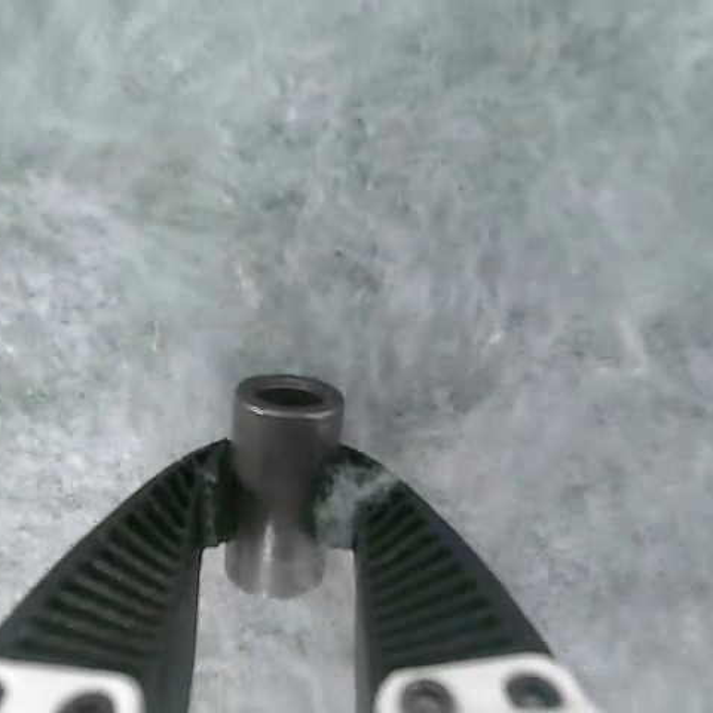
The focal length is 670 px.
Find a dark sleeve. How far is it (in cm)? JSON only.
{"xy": [285, 431], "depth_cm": 10.7}
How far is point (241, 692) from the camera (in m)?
0.149
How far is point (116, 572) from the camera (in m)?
0.093
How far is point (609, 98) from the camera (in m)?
0.112
